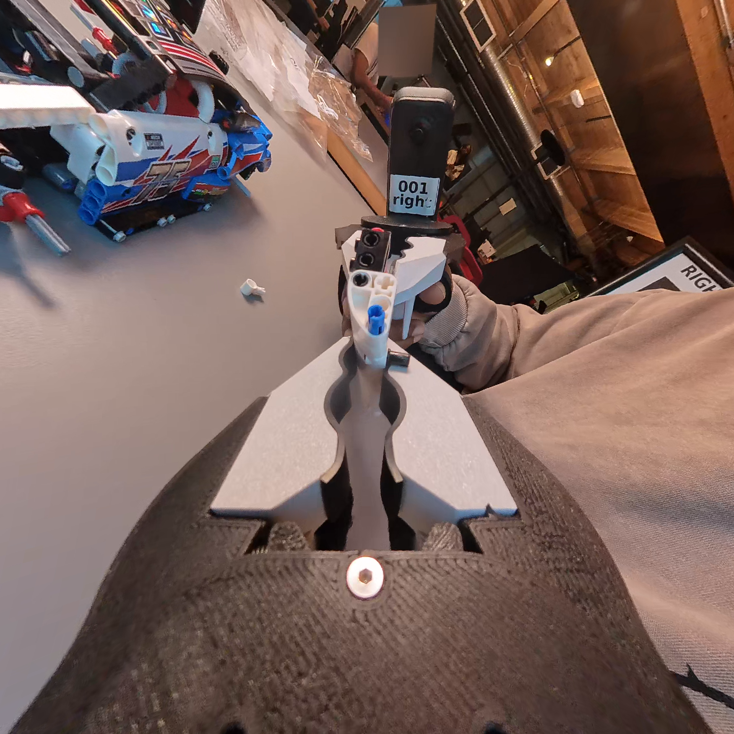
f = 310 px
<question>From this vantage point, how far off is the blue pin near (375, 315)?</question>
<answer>92 millimeters</answer>
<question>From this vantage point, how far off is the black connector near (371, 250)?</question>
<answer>103 millimeters</answer>
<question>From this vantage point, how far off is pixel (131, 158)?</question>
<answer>132 millimeters</answer>
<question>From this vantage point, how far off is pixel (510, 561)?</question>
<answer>56 millimeters</answer>
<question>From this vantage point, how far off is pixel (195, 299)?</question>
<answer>170 millimeters</answer>
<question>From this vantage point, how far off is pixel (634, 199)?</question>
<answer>4571 millimeters</answer>
